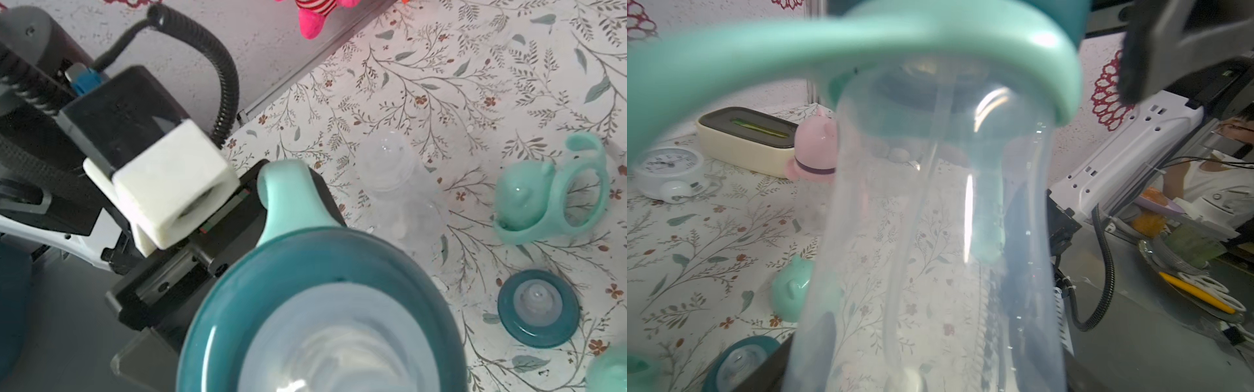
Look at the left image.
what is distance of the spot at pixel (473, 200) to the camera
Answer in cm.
42.2
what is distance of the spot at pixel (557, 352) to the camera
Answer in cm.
32.2
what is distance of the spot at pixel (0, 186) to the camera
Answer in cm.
24.8
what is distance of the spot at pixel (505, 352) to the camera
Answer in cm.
34.1
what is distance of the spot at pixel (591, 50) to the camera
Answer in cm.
43.6
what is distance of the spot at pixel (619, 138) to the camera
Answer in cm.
37.8
